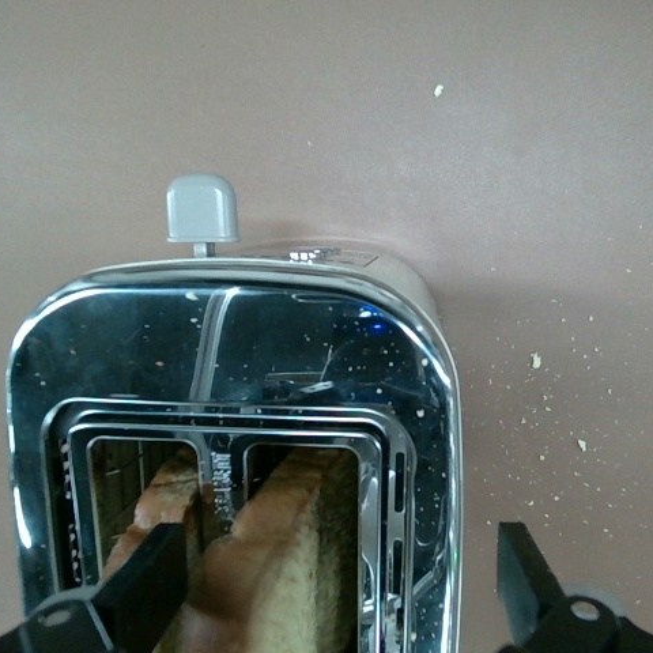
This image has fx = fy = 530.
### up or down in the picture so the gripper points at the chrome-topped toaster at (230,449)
Up.

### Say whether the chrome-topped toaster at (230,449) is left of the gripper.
Yes.

